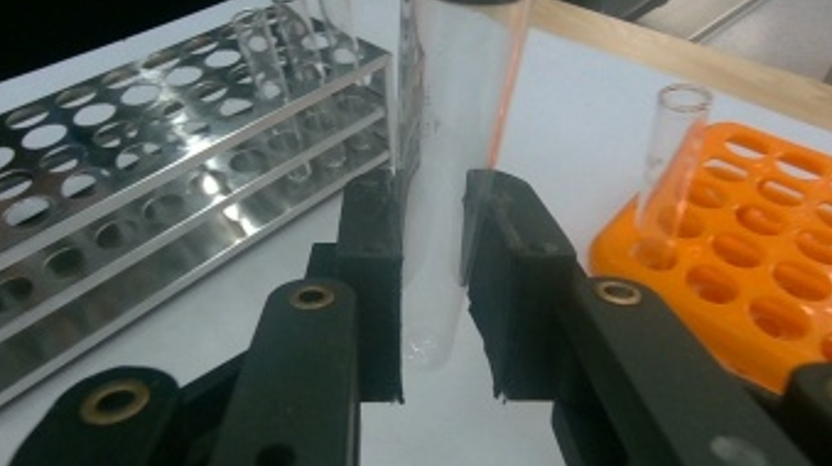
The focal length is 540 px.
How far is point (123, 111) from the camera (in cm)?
24.9
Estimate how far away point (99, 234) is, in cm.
23.6
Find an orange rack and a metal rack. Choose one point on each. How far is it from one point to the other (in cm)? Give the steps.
Orange rack: at (779, 271), depth ~ 19.8 cm
Metal rack: at (57, 214), depth ~ 20.2 cm
Difference across the image ~ 27.3 cm
Depth difference = 20.2 - 19.8 = 0.4 cm
Distance = sqrt(difference across the image**2 + depth difference**2) = sqrt(27.3**2 + 0.4**2) = 27.3 cm
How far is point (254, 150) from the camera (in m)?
0.272
